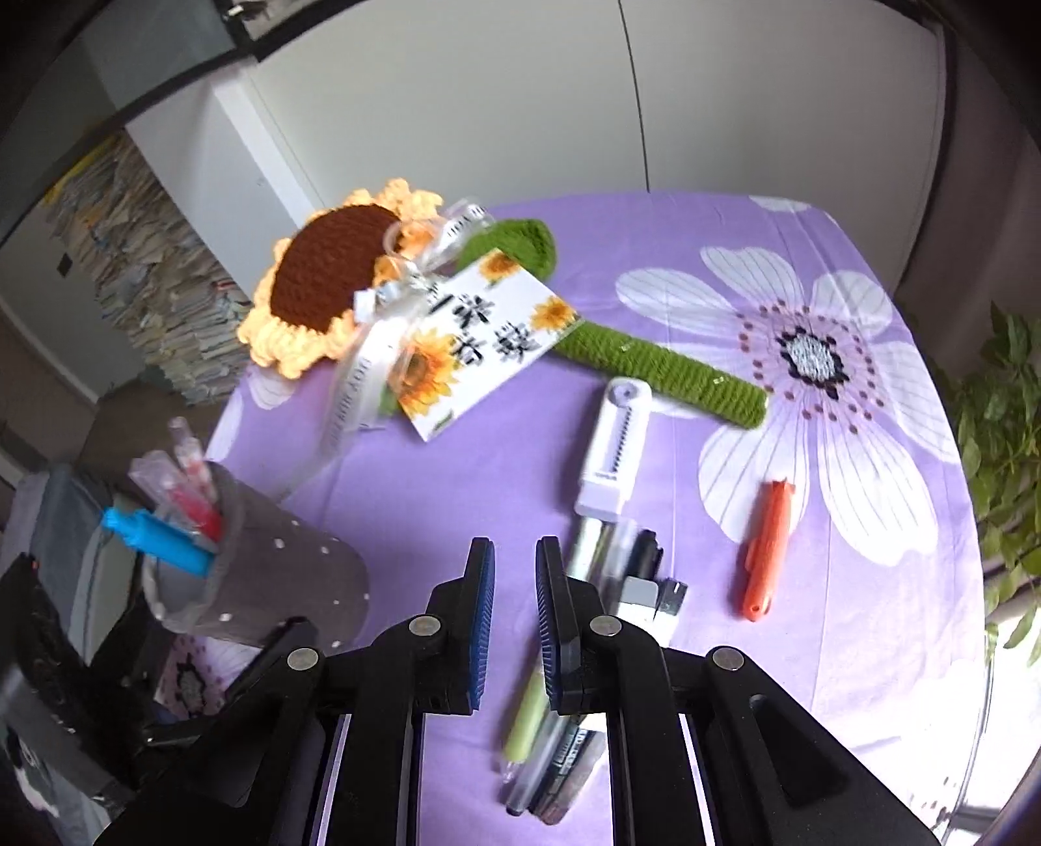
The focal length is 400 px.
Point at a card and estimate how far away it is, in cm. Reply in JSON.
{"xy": [493, 318], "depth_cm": 22.2}
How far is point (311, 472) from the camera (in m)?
0.239
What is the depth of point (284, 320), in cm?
26.5
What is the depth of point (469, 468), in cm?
21.1
